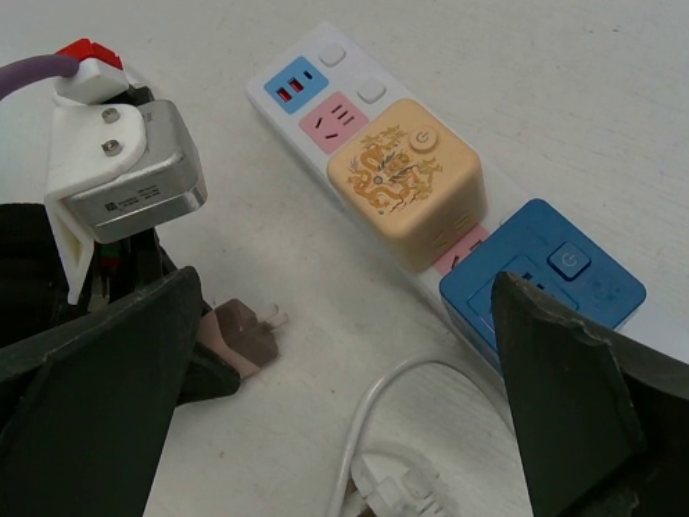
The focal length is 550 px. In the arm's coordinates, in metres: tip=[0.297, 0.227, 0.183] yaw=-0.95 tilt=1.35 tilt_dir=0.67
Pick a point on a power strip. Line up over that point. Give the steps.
Power strip: at (341, 124)
Where the gripper would land: (427, 385)
Gap right in the picture ≈ -0.041 m
Gap up in the picture ≈ 0.152 m
Picture right, in the arm's axes = (cos(yaw), sin(yaw)) = (cos(-0.95), sin(-0.95)) = (0.582, -0.813)
Picture up, in the arm's axes = (-sin(yaw), cos(yaw)) = (0.813, 0.582)
Move = gap right * picture right + gap up * picture up = -0.041 * (0.582, -0.813) + 0.152 * (0.813, 0.582) = (0.100, 0.122) m
Goal = tip + move = (0.297, 0.227) + (0.100, 0.122) = (0.397, 0.349) m
Distance to move = sqrt(0.100^2 + 0.122^2) = 0.158 m
Already lined up (within 0.02 m)? 0.158 >= 0.02, so no
